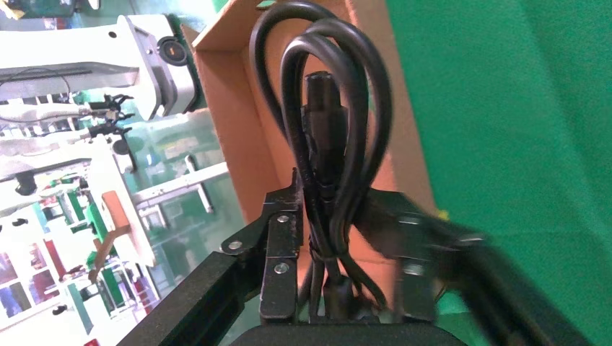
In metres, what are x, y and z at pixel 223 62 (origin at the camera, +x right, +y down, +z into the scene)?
(-0.084, -0.116, 0.315)

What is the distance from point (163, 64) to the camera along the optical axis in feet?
6.819

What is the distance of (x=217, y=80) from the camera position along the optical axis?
0.310 m

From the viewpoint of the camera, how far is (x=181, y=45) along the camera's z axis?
2202 mm

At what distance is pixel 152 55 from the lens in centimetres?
205.5

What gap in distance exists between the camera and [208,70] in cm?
30.5

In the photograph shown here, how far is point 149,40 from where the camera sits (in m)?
2.073

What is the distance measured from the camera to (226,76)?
12.51 inches

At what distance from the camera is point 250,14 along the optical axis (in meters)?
0.262

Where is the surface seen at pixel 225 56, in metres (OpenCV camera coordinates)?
(-0.082, -0.122, 0.317)

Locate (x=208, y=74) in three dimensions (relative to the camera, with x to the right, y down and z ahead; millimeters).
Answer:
(-96, -100, 304)

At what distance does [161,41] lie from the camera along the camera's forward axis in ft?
6.930
